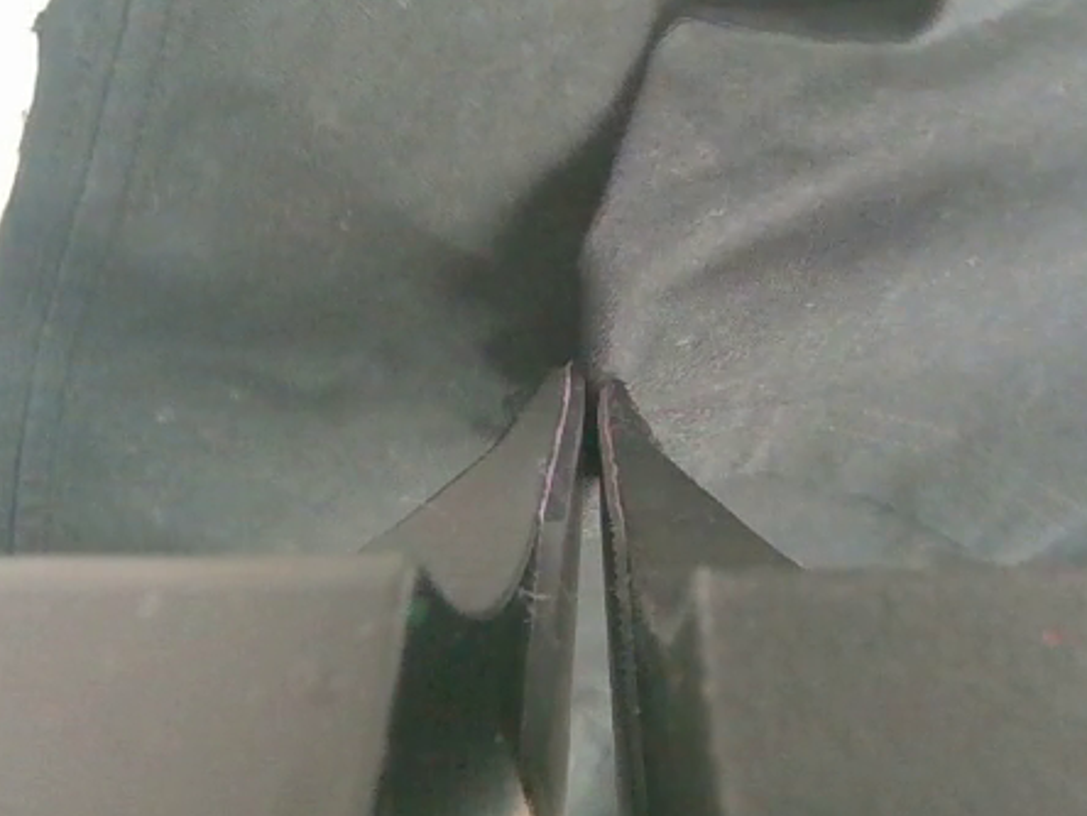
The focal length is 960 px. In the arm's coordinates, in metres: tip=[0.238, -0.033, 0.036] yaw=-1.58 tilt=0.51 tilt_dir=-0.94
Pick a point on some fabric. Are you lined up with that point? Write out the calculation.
Fabric: at (882, 69)
Going straight down, the gripper lands at: (557, 353)
Gap right in the picture ~ 0.057 m
Gap up in the picture ~ 0.041 m
Picture right, in the arm's axes = (cos(yaw), sin(yaw)) = (cos(-1.58), sin(-1.58)) = (-0.009, -1.000)
Picture up, in the arm's axes = (-sin(yaw), cos(yaw)) = (1.000, -0.009)
Move = gap right * picture right + gap up * picture up = 0.057 * (-0.009, -1.000) + 0.041 * (1.000, -0.009) = (0.040, -0.057) m
Target = tip + move = (0.238, -0.033) + (0.040, -0.057) = (0.278, -0.090) m
Length of the move = sqrt(0.040**2 + (-0.057)**2) = 0.070 m
Lined up (within 0.02 m)? 0.070 >= 0.02, so no
